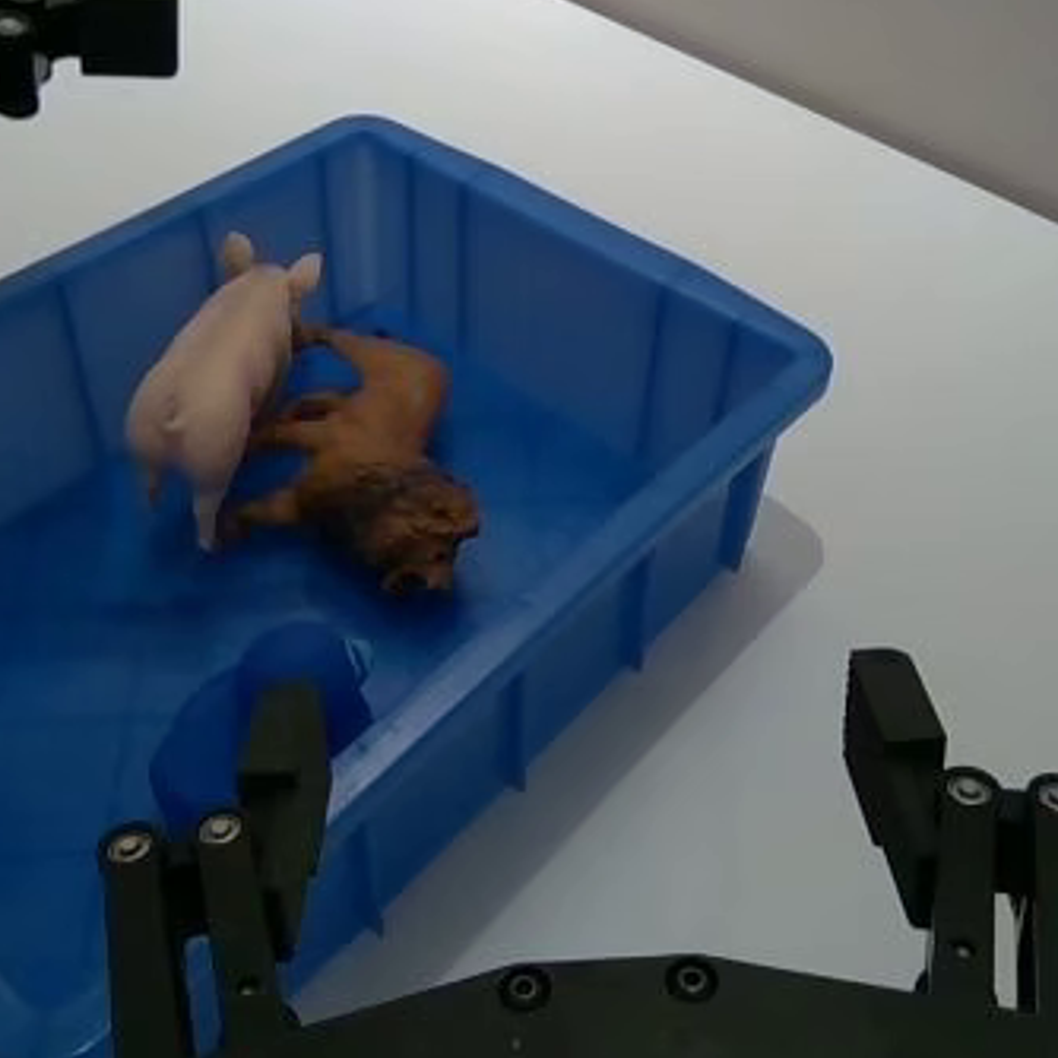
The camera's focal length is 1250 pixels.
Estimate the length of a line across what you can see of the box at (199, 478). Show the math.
Actual size ≈ 18.0 cm
Edge pixels: (54, 256), (441, 846)
Apparent size = √((441 - 54)² + (846 - 256)²) = 706 px
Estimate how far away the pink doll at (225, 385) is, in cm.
32.9
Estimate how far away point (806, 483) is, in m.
0.388
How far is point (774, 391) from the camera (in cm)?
31.3
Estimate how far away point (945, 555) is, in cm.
36.9
